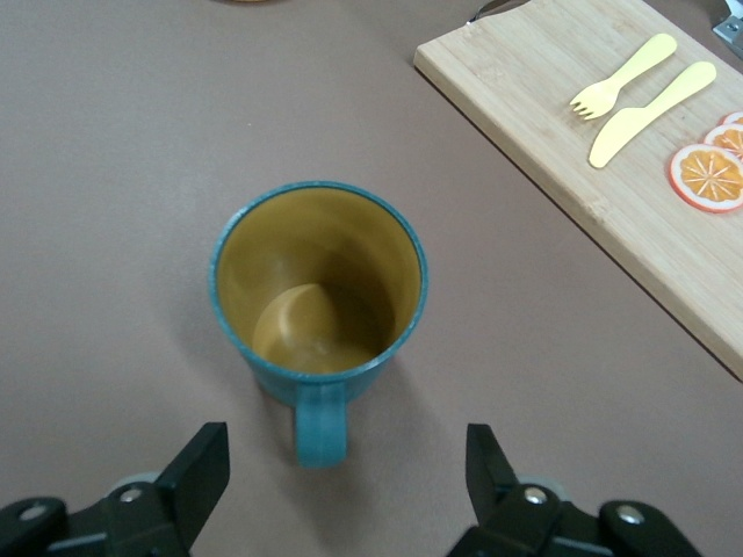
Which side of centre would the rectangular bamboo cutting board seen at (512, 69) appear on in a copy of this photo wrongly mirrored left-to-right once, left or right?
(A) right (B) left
(B)
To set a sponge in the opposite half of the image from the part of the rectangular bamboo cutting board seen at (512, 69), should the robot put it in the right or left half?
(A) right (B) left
(B)
